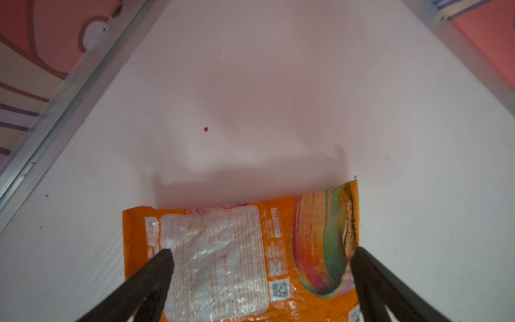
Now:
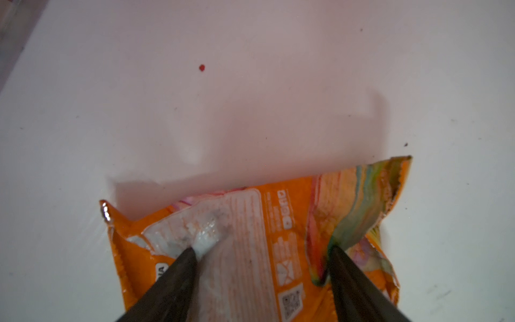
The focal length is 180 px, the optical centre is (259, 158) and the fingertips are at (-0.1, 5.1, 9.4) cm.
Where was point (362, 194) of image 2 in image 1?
[331, 208]
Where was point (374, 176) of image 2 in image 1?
[338, 195]
